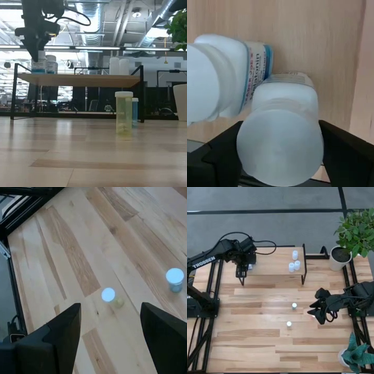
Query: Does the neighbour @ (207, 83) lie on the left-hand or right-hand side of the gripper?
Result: left
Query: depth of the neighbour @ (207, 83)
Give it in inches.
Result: 3.3
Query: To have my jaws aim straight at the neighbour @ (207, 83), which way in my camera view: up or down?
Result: up
